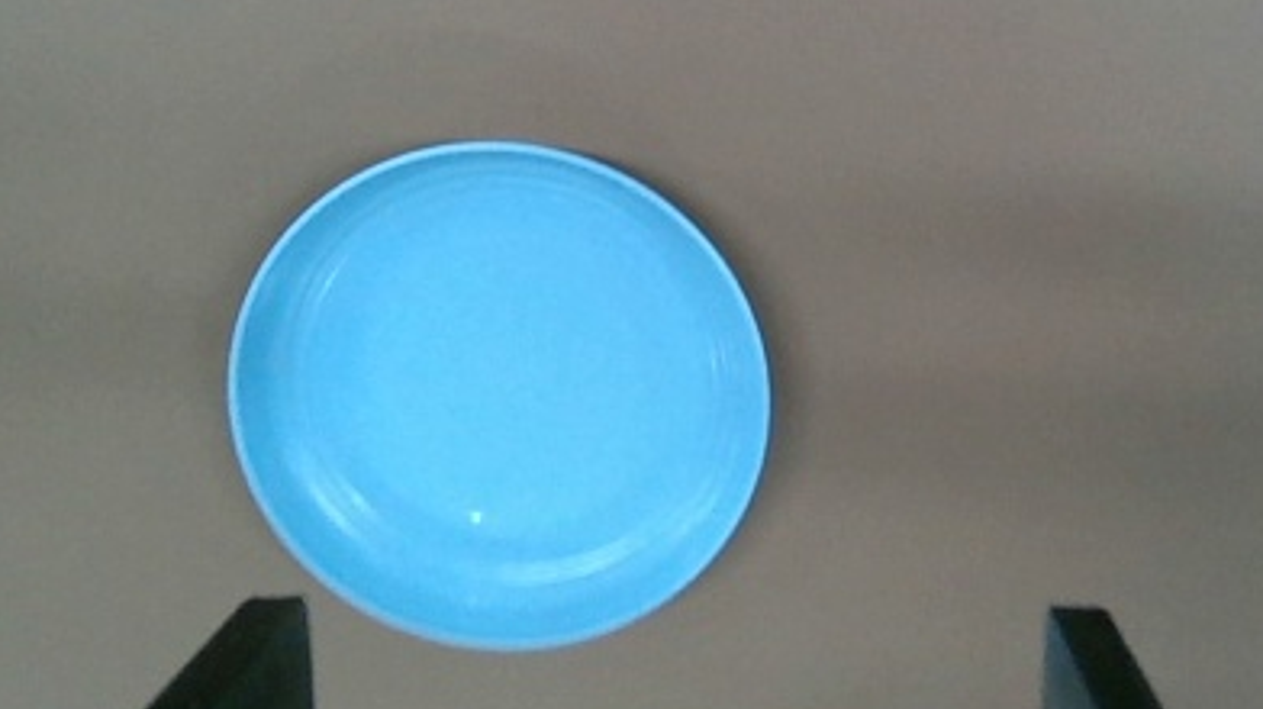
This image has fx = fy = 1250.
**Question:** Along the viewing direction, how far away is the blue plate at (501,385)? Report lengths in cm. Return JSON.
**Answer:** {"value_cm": 48.1}

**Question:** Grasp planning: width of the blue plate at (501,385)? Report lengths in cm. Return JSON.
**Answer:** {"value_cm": 20.1}

